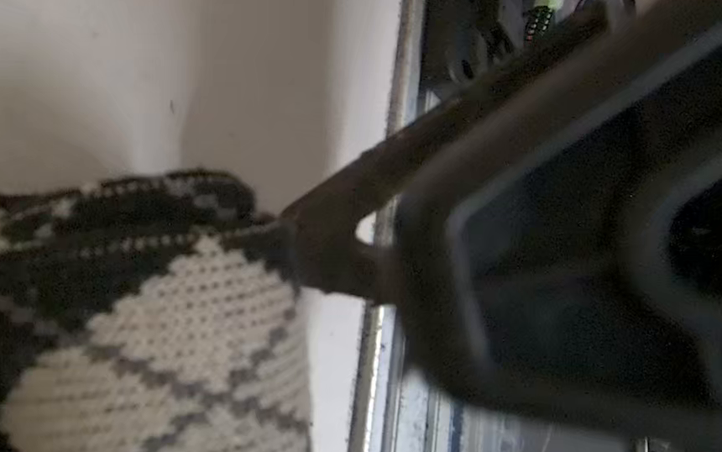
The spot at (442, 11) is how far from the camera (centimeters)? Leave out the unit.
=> 22.5
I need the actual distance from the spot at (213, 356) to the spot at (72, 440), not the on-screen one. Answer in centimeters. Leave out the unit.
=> 1.9
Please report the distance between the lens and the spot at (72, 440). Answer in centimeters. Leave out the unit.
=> 5.9
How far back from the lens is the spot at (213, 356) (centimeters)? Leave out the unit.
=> 6.5
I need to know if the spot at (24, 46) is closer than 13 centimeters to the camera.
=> Yes.
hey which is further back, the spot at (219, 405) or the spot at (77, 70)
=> spot at (77, 70)
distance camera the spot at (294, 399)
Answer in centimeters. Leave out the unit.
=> 7.5
